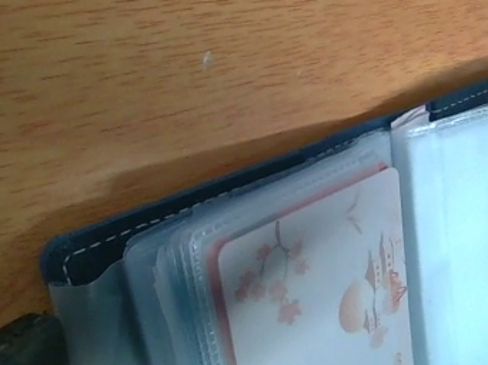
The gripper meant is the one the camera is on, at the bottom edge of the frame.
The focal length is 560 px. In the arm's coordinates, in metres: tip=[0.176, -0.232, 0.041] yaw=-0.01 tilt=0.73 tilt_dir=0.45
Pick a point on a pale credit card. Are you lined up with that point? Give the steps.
Pale credit card: at (310, 284)
Going straight down, the gripper lands at: (259, 323)
Gap right in the image ≈ 0.014 m
Gap up in the image ≈ 0.004 m
Image right, in the arm's axes = (cos(yaw), sin(yaw)) = (cos(-0.01), sin(-0.01)) = (1.000, -0.010)
Image up, in the arm's axes = (-sin(yaw), cos(yaw)) = (0.010, 1.000)
Move = gap right · image right + gap up · image up = 0.014 · (1.000, -0.010) + 0.004 · (0.010, 1.000) = (0.014, 0.004) m
Target = tip + move = (0.176, -0.232) + (0.014, 0.004) = (0.190, -0.228) m
Length of the move = √(0.014² + 0.004²) = 0.015 m
Lined up (within 0.02 m)? 0.015 < 0.02, so yes
